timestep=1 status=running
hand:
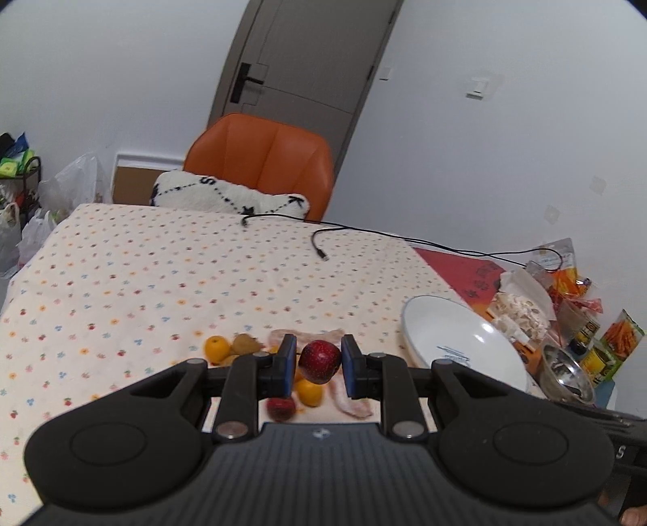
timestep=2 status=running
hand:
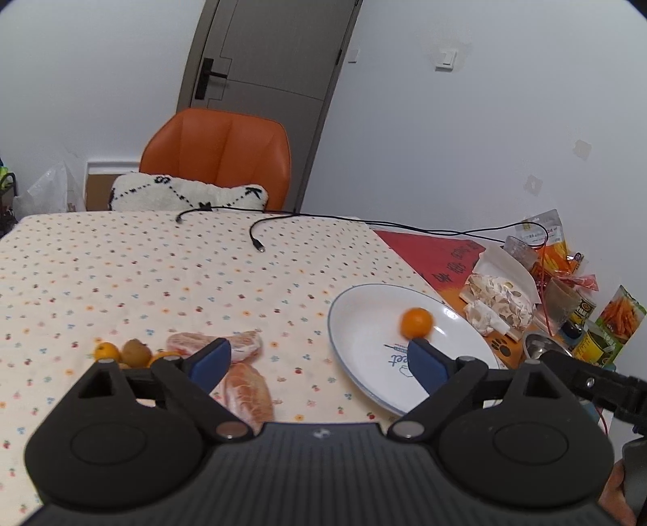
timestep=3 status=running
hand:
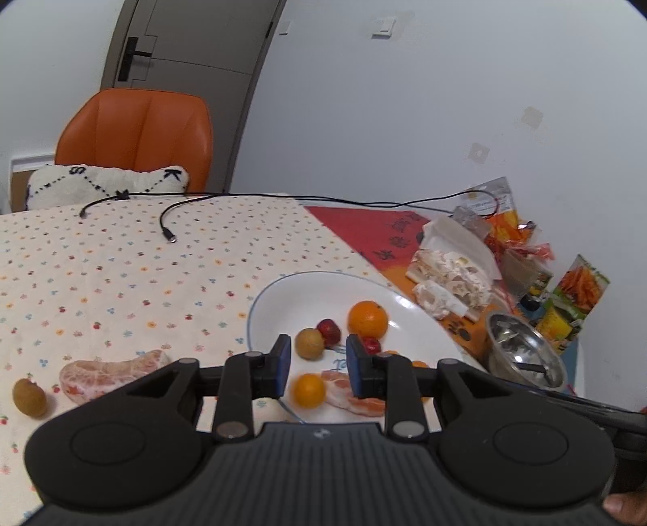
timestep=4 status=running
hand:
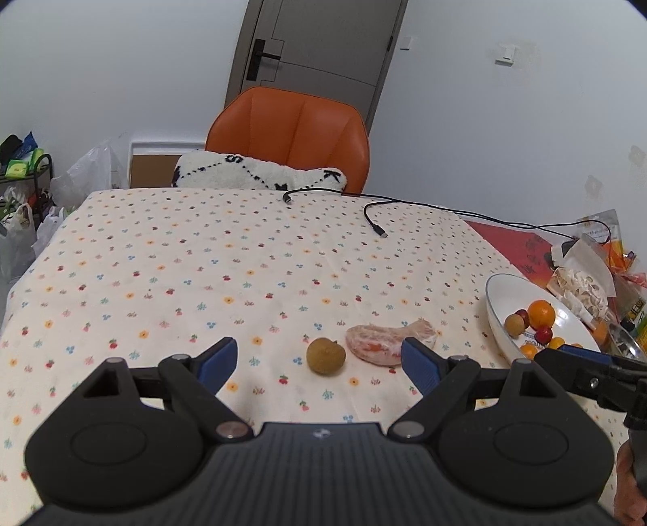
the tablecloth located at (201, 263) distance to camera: 280 mm
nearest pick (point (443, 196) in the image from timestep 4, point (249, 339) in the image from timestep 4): point (249, 339) in the image from timestep 4
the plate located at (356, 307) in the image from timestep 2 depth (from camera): 342 mm
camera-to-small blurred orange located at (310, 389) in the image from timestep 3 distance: 194 mm
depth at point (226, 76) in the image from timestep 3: 1345 mm
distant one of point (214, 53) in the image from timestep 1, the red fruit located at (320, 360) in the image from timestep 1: point (214, 53) in the image from timestep 1
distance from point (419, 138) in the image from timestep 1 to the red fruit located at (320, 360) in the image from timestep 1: 1411 mm
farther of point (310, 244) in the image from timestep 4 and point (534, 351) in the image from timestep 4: point (310, 244) in the image from timestep 4
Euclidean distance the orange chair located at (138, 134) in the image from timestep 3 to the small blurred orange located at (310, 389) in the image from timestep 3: 835 mm
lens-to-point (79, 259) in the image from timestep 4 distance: 230 mm
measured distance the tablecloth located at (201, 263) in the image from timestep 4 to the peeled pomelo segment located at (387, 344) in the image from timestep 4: 188 mm
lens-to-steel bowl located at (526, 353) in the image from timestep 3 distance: 341 mm
